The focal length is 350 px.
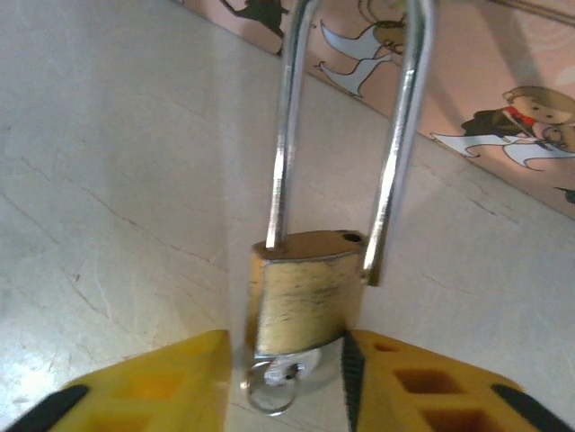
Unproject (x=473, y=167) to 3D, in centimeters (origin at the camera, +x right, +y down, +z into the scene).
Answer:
(5.8, -1.5, 10.7)

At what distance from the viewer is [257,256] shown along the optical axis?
7.3cm

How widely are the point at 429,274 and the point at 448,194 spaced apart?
0.082 feet

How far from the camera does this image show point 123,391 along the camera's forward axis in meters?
0.067

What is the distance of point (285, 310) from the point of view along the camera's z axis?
76 millimetres

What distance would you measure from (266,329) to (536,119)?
0.074 metres

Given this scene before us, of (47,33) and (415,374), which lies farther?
(47,33)

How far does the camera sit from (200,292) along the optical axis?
96 mm

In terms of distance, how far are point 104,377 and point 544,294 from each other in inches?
4.82

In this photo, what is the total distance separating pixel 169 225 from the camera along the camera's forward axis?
96mm

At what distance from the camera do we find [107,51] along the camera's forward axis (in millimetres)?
96

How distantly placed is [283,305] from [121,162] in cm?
5.9

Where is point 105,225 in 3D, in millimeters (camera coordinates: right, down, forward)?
(-48, 2, 94)

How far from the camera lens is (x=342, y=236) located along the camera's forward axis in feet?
0.271

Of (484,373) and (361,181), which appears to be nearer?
(484,373)

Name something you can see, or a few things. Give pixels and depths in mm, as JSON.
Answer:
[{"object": "key", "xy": [274, 382], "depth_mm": 94}, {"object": "padlock", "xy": [304, 292], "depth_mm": 77}]

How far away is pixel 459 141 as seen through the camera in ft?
0.322
